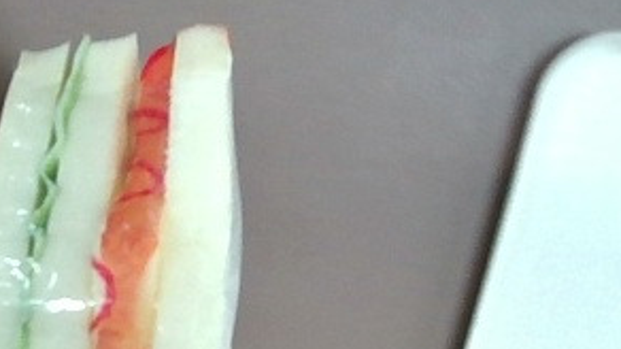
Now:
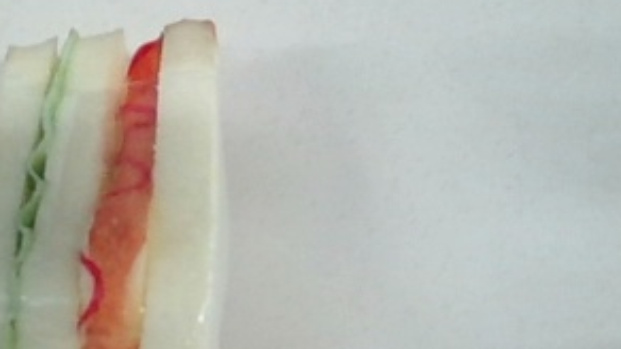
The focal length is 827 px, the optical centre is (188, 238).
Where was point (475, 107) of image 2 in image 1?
out of view
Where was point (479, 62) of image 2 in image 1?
out of view
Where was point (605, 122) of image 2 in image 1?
out of view
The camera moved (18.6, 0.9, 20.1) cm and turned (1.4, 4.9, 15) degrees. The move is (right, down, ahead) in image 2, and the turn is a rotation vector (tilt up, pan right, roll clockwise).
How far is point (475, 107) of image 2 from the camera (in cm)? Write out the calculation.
Same point in image 1: out of view, so can't triangulate
Depth by eye ~ 22.7 cm
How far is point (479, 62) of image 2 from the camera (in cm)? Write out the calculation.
Same point in image 1: out of view, so can't triangulate
Depth by eye ~ 22.5 cm
